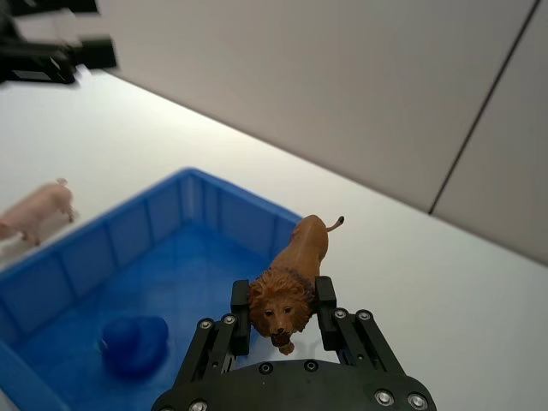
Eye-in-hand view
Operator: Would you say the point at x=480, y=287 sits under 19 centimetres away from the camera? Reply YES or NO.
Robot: NO
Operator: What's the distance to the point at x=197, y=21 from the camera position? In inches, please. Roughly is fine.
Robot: 23
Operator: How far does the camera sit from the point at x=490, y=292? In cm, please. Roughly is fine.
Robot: 39
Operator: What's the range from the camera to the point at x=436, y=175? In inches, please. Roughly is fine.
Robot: 19
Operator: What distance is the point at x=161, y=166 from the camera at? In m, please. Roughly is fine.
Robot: 0.52
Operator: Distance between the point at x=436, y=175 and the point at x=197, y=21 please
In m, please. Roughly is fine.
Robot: 0.47
